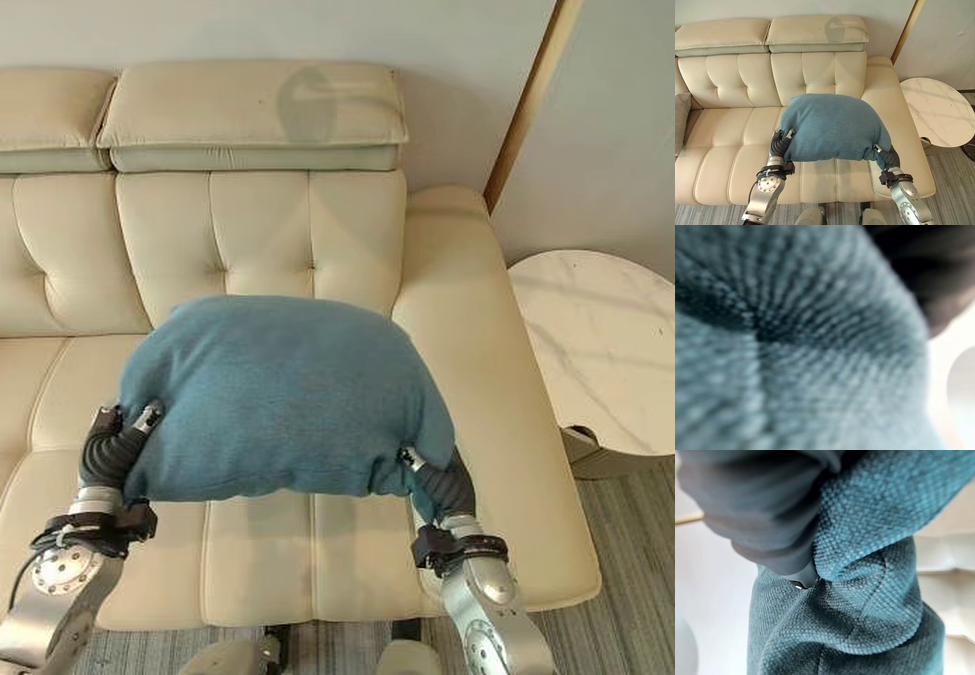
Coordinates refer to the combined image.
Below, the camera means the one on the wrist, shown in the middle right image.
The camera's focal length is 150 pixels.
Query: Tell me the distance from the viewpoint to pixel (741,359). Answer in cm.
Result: 5 centimeters
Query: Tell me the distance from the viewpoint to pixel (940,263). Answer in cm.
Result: 6 centimeters
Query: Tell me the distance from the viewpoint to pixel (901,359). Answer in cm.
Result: 7 centimeters
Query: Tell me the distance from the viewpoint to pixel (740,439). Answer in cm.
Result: 3 centimeters
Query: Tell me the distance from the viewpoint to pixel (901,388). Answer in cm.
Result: 8 centimeters
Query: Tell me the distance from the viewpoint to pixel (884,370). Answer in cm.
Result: 6 centimeters
